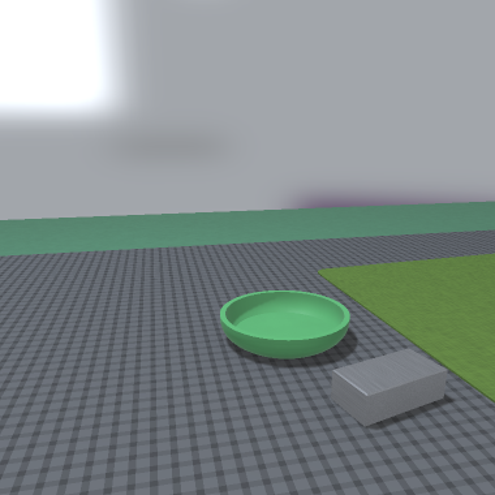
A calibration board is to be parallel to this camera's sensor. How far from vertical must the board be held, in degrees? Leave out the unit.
14
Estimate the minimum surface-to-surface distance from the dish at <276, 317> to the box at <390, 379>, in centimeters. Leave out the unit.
4.3
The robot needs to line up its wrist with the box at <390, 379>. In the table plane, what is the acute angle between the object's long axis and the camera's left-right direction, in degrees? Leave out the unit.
26
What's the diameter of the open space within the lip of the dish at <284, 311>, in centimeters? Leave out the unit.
9.8
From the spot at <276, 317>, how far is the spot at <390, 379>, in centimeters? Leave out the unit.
15.4
